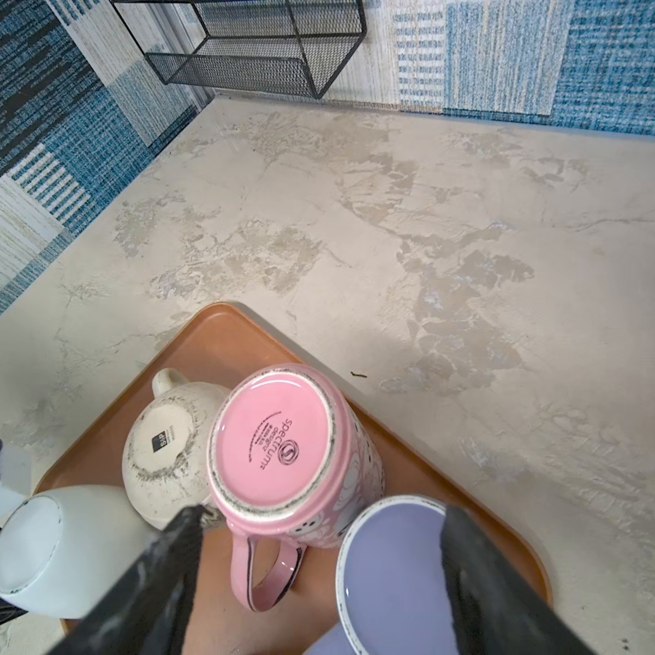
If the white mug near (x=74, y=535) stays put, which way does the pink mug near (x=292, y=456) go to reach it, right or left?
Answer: Left.
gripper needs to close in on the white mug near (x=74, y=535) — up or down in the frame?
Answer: Down.
